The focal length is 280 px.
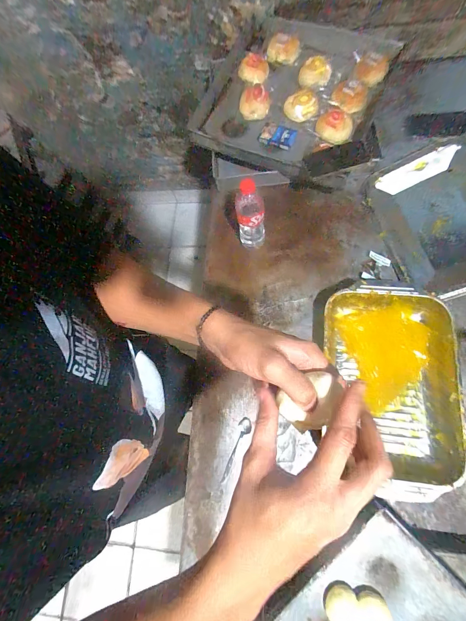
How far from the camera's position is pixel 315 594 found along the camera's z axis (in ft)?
1.69

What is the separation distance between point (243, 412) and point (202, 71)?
1.08 m

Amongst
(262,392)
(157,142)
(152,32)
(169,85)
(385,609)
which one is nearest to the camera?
(262,392)

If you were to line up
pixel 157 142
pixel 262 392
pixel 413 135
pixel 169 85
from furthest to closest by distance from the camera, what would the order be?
pixel 157 142, pixel 169 85, pixel 413 135, pixel 262 392

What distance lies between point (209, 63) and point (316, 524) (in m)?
1.23

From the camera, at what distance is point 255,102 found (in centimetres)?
76.6

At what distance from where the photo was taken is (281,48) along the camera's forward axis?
32.69 inches

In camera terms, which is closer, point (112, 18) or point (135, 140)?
point (112, 18)

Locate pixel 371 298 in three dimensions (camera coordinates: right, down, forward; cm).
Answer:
(33.0, -2.9, 67.0)

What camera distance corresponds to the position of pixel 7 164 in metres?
0.26

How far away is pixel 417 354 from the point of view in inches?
24.52

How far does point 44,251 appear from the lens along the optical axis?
0.31 meters

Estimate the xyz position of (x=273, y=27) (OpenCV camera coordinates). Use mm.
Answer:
(111, -780, 778)

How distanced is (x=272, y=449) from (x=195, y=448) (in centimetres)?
48.1

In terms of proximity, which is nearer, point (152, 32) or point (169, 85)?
point (152, 32)

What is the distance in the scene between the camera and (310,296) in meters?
0.73

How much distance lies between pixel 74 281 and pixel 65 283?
0.01 m

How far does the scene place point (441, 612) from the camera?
503mm

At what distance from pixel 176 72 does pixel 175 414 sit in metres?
1.17

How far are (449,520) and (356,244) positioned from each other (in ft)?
2.13

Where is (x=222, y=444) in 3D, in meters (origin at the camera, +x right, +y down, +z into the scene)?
(-0.024, 0.314, 0.659)

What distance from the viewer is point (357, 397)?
228 millimetres
